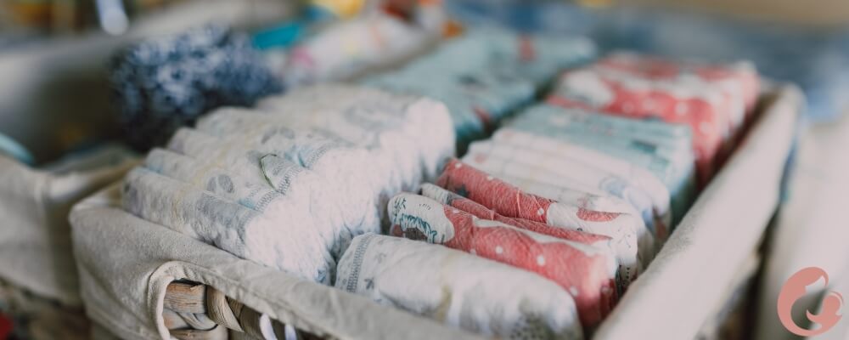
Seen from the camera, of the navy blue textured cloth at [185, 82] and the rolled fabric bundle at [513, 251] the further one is the navy blue textured cloth.
